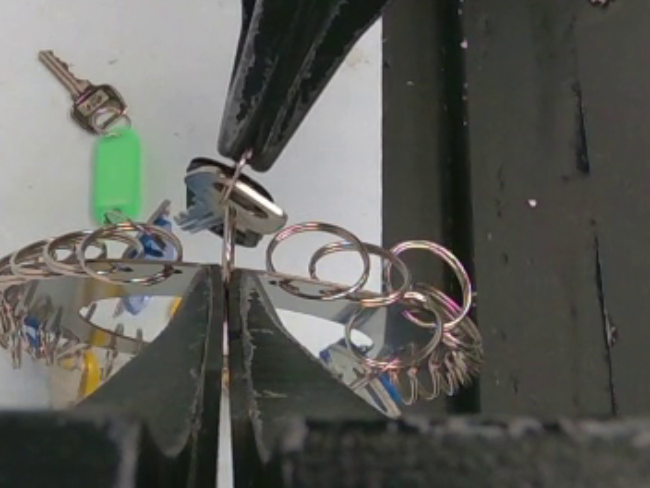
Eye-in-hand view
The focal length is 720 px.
1. how far away is the surface at <359, 180> from the camera in this shot
Give it in centimeters. Round it. Tell me briefly.
Estimated at 35 cm.
2. Say the depth of the surface at <409, 156>. Give it in centimeters. Round it. Tell me briefly.
I'd say 36 cm.
3. What distance is the surface at <471, 215> from the camera at (centimeters)? Round it. Tell me briefly.
It's about 35 cm away.
4. How far does the surface at <510, 224> lie from the point of view of this shot (centimeters)? Round it. Tell me briefly.
35 cm or so.
5. Tell me the distance between the camera and the surface at <505, 152>. Give it in centimeters. Round it. Tell me briefly.
Depth: 36 cm.
6. What's the depth of the surface at <612, 239> in this frame (centimeters)? Round it. Tell me briefly.
I'd say 36 cm.
